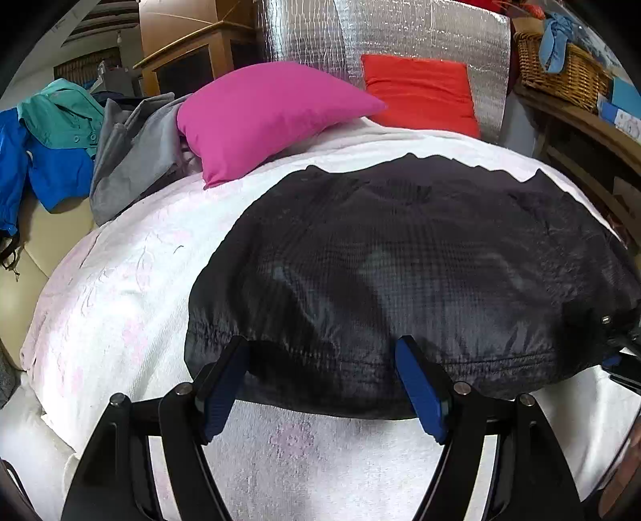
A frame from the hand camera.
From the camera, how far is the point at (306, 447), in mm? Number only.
129
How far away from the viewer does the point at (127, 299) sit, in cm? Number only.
22.2
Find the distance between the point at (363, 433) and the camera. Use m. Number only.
0.132
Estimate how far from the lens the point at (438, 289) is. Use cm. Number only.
12.0
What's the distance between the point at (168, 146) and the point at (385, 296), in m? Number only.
0.534
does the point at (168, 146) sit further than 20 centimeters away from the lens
Yes.
